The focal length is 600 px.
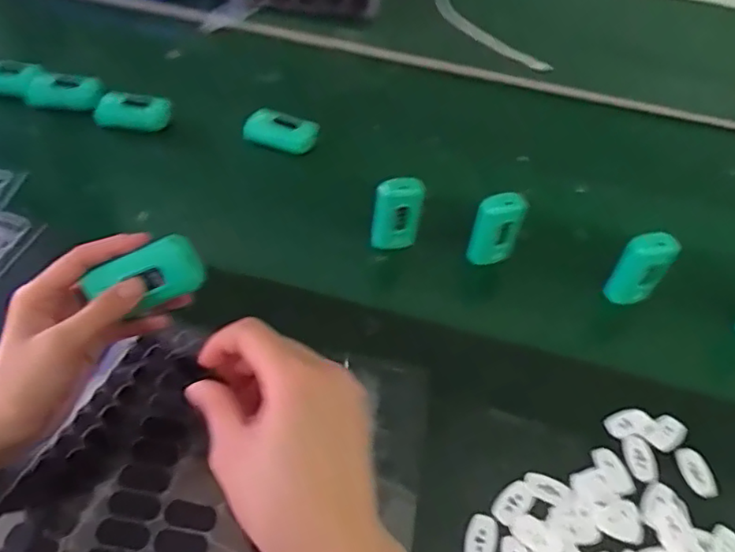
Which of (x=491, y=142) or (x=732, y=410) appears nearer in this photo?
(x=732, y=410)

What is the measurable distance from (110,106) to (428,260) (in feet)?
1.169

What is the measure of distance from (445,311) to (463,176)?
0.149 metres

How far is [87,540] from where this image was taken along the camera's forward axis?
13.49 inches

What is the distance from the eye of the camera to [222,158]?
590 millimetres

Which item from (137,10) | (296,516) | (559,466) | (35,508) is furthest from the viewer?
(137,10)

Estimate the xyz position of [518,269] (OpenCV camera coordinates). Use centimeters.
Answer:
(13.9, -0.6, 55.2)

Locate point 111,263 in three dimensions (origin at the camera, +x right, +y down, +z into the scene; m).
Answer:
(-0.151, -0.007, 0.355)

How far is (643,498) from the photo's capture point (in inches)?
15.47

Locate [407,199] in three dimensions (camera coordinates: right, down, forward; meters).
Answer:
(0.033, -0.063, 0.500)

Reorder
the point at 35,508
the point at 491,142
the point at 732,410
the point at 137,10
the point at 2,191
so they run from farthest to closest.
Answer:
the point at 137,10, the point at 491,142, the point at 2,191, the point at 732,410, the point at 35,508

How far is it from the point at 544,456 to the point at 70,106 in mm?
561

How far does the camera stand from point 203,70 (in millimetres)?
697

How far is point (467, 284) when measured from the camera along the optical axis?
539 millimetres

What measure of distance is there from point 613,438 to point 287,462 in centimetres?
26.4

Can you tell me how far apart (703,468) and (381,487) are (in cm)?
22.2

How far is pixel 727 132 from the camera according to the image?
0.698 metres

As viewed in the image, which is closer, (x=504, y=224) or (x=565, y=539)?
(x=565, y=539)

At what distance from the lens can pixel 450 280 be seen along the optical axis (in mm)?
537

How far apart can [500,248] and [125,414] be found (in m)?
0.326

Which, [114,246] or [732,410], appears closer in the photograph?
[114,246]

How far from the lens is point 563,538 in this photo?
14.71 inches

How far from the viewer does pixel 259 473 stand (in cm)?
25.9
